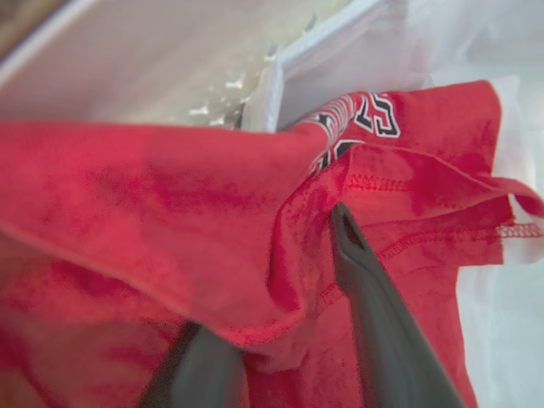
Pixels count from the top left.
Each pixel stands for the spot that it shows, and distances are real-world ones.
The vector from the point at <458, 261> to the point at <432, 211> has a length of 3.5 centimetres.
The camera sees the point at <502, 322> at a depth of 13.8 centimetres.
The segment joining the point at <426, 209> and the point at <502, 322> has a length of 8.2 centimetres.
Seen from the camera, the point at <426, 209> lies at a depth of 12.2 centimetres.
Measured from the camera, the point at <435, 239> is 13.1 centimetres away.
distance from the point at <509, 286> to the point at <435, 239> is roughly 5.1 centimetres
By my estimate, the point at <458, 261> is 13.2 centimetres from the camera.
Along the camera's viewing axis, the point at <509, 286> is 13.4 centimetres out.
